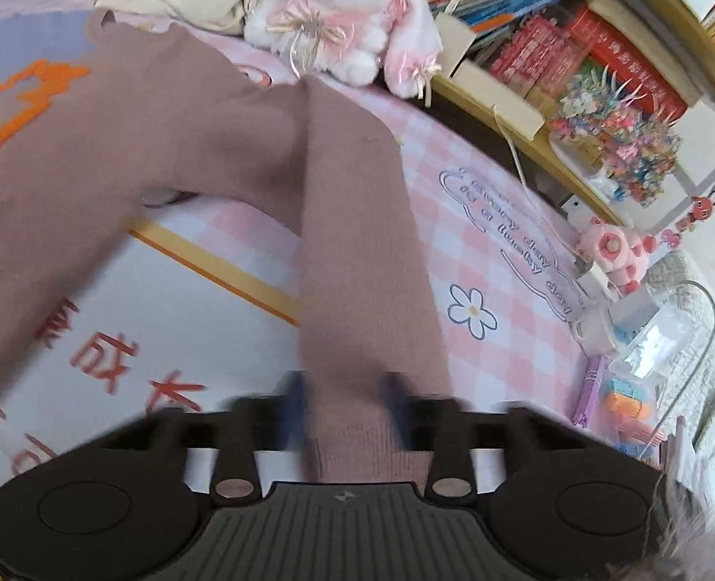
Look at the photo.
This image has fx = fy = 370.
> What's the camera depth reading for the surface at 508,153?
42.5cm
> What is the distance between the camera and the surface at 71,49?
21.1cm
> Distance from the surface at 281,313 to the surface at 71,49?
33.4cm
> At what distance from the camera does the surface at 495,198 appear?
35.0cm
